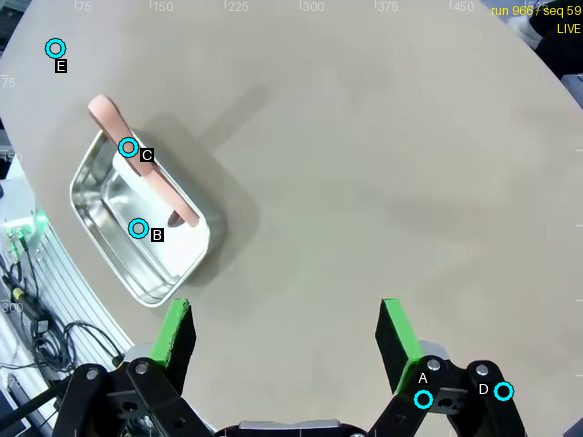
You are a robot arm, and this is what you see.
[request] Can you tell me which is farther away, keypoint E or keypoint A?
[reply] keypoint E
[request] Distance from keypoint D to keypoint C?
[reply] approx. 27.7cm
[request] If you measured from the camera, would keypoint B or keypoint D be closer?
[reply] keypoint D
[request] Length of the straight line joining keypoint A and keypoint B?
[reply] approx. 37.4cm
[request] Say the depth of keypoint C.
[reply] approx. 23.9cm
